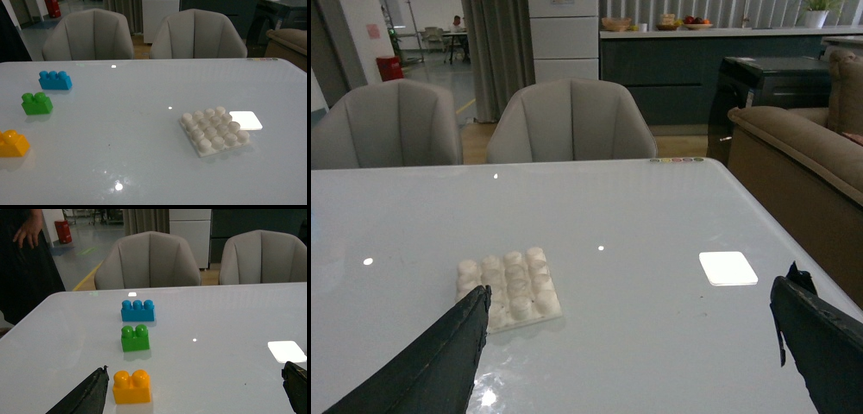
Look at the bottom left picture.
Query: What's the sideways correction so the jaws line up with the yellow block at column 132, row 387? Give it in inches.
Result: 2.9 inches left.
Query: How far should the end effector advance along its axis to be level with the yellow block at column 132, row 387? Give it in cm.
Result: About 18.2 centimeters.
